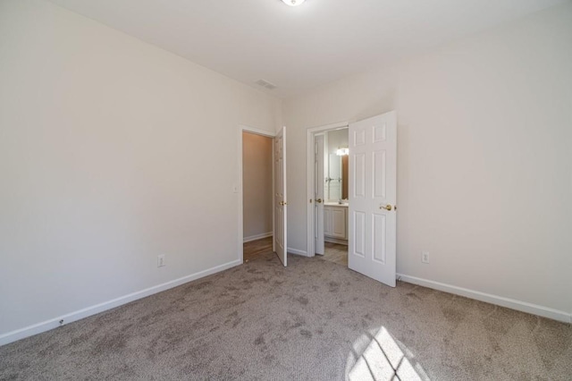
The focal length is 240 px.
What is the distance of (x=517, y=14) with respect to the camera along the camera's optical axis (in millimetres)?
2217

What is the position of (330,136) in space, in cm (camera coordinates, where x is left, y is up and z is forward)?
(-103, 126, 554)

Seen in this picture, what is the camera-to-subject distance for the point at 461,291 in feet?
8.54

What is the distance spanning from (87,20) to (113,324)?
9.19 feet

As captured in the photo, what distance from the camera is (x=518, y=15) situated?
7.32 feet

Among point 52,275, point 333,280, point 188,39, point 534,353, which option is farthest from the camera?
point 333,280

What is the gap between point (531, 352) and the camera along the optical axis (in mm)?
1718

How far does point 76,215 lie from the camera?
2.19 meters

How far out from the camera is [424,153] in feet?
9.32

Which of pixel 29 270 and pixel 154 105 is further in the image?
pixel 154 105

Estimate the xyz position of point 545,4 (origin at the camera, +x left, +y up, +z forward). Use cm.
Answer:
(-230, 164, 211)

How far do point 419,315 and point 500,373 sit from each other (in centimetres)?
70

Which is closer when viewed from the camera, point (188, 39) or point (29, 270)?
point (29, 270)

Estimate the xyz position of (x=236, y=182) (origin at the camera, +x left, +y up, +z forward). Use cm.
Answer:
(75, 13, 362)

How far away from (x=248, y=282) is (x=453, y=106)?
123 inches

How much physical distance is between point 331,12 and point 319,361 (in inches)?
113

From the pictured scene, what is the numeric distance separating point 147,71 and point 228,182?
164 cm

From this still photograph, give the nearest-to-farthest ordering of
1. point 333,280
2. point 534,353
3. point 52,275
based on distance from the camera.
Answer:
point 534,353 → point 52,275 → point 333,280

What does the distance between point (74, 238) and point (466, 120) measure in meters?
4.07

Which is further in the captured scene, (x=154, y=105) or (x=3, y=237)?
(x=154, y=105)

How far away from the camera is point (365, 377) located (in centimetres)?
151

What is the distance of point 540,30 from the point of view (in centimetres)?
219

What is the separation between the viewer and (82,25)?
2.21 metres
